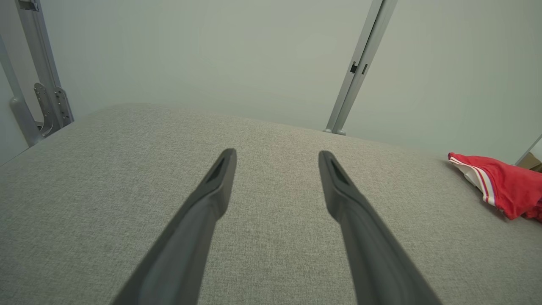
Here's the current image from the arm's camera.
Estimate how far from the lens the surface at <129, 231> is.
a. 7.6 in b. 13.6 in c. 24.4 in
a

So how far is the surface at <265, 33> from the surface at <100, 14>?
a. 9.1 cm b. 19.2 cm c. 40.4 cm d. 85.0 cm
c

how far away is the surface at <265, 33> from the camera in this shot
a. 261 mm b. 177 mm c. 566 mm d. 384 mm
c

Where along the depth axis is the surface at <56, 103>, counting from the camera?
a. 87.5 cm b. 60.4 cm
b

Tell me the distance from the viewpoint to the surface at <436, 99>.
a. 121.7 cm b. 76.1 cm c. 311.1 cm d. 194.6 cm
b

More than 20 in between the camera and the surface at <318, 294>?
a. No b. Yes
a

